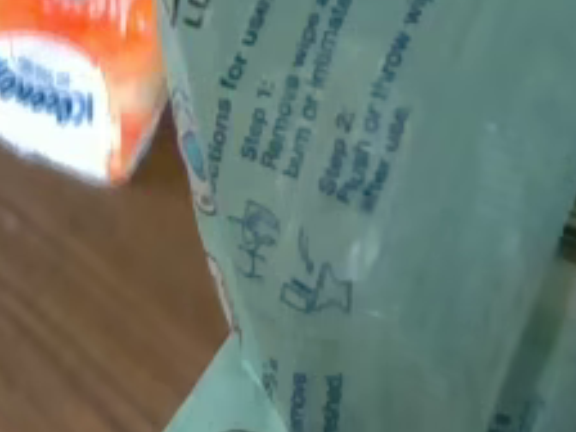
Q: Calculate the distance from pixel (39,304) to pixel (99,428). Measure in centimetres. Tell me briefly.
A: Roughly 3.6 centimeters in a straight line.
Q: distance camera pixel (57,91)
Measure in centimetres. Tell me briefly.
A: Somewhere near 21.2 centimeters.
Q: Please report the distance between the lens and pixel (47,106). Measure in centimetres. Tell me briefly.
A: 21.3 centimeters from the camera.
